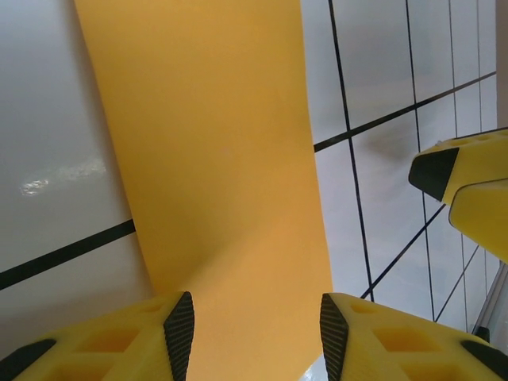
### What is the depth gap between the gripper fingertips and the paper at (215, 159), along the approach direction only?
4 cm

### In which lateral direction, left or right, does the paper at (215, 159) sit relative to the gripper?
Left

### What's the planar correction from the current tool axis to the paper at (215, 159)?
Left by 2 cm / up by 3 cm

